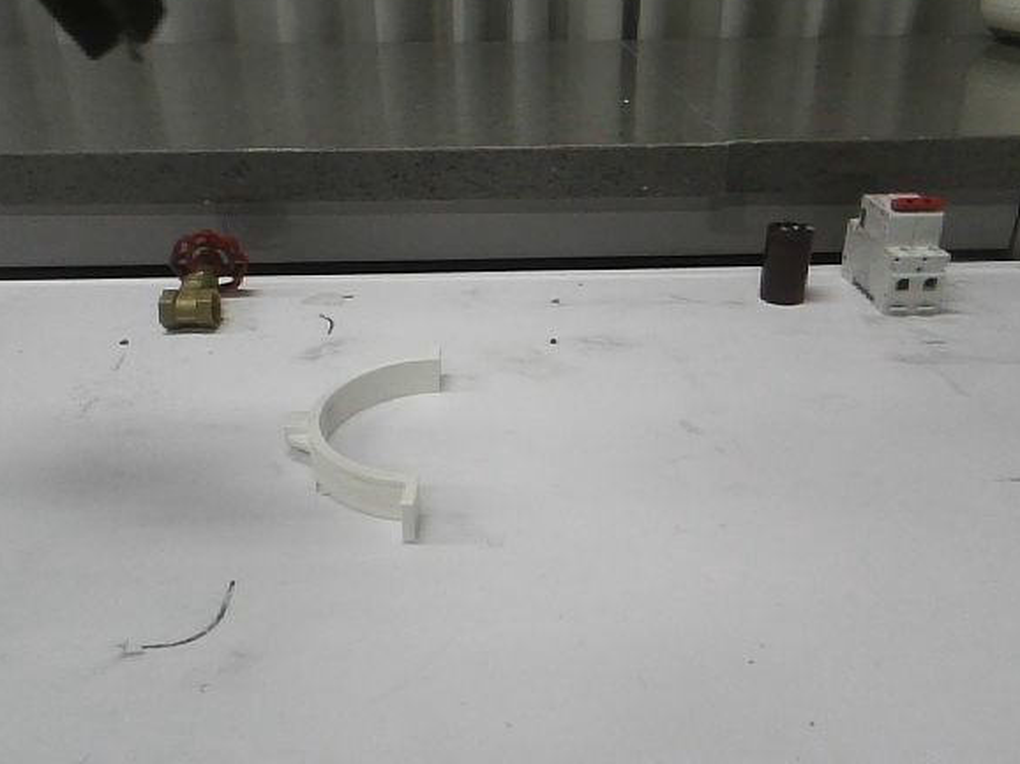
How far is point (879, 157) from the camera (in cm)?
62.2
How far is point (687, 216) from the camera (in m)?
0.65
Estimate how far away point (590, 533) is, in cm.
37.5
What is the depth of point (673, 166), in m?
0.62
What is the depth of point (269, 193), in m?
0.62
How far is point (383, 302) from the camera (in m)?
0.61
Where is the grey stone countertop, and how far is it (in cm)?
(85, 124), 126.3 cm
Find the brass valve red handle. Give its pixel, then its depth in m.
(207, 262), 0.598 m
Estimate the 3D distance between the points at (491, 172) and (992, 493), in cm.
37.6
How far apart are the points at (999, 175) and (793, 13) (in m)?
0.72
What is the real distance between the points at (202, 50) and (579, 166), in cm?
82.6
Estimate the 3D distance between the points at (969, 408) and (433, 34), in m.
1.02
